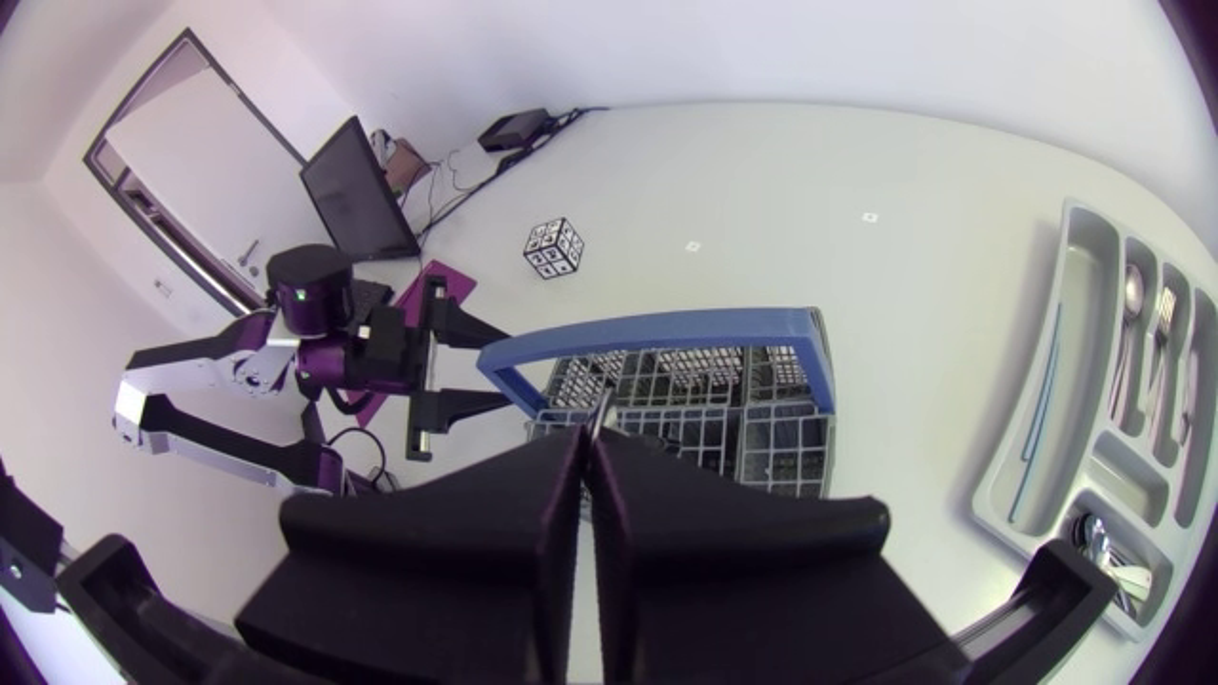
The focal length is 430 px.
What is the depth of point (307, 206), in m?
2.004
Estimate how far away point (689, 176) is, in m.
0.646
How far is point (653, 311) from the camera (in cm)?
52.8
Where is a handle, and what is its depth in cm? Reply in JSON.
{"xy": [712, 326], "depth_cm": 19.7}
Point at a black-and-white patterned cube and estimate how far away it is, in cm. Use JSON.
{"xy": [556, 244], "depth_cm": 60.7}
